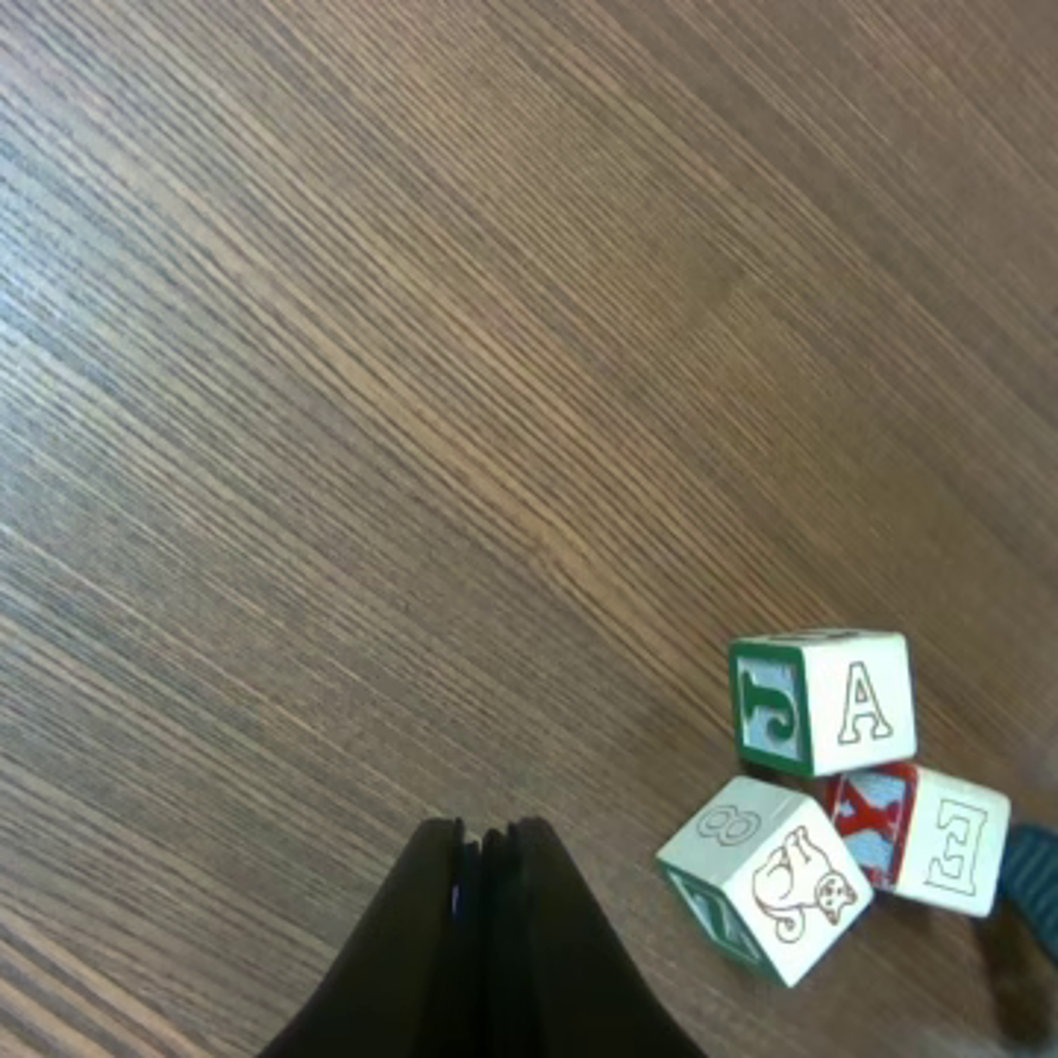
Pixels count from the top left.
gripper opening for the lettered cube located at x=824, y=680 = 1.6 in
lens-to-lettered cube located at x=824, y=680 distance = 8.5 in
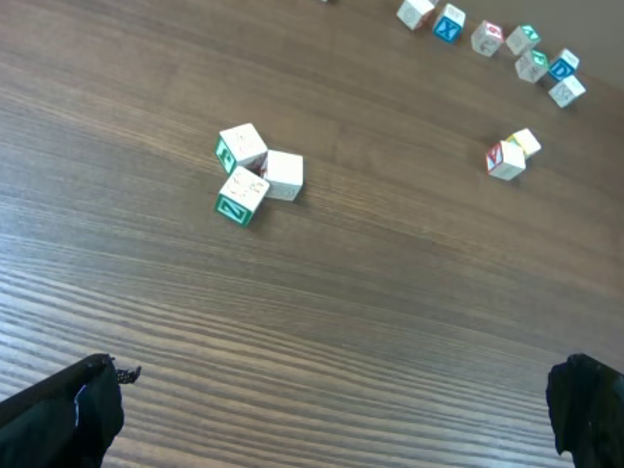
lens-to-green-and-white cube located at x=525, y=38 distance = 24.9 in
